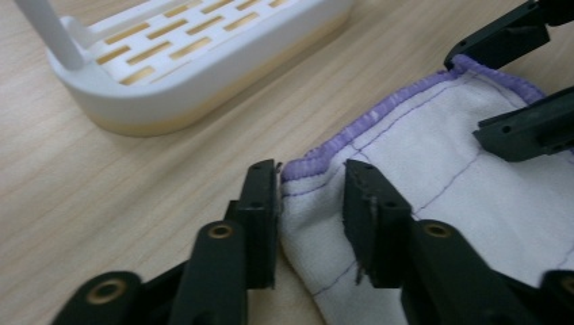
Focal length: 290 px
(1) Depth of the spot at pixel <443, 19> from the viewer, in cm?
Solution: Maybe 19.1 cm.
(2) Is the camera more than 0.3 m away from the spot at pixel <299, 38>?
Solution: no
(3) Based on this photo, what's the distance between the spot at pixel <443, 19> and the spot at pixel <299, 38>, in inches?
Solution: Somewhere around 4.2 in.
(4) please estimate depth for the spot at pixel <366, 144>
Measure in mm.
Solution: 108 mm from the camera.
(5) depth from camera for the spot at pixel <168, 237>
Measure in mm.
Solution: The depth is 105 mm.
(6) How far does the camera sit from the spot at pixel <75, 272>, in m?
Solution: 0.096 m, roughly.
